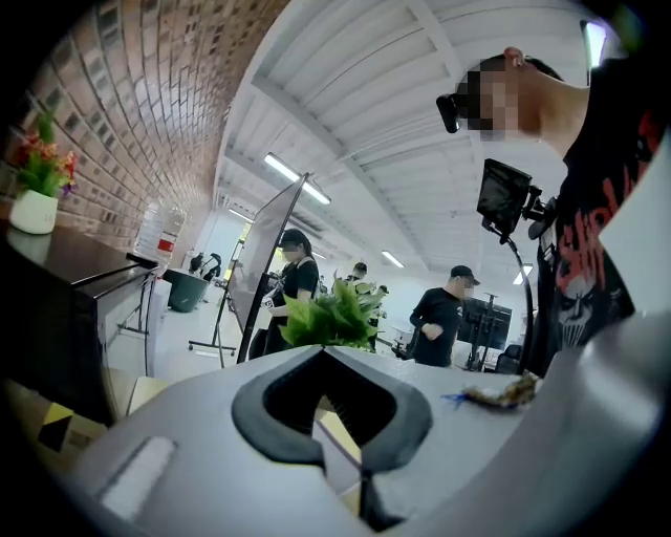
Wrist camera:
What depth would a depth sensor at the camera report for point 337,216? -> 4.08 m
Is it point 342,231 or point 367,193 that's closer to the camera? -> Point 367,193
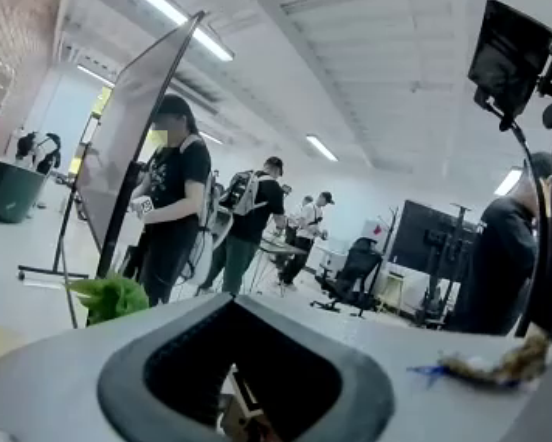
What depth would a depth sensor at the camera report for point 126,141? -> 0.70 m
Is it point 131,30 or point 424,82 that's closer to the camera? -> Point 424,82
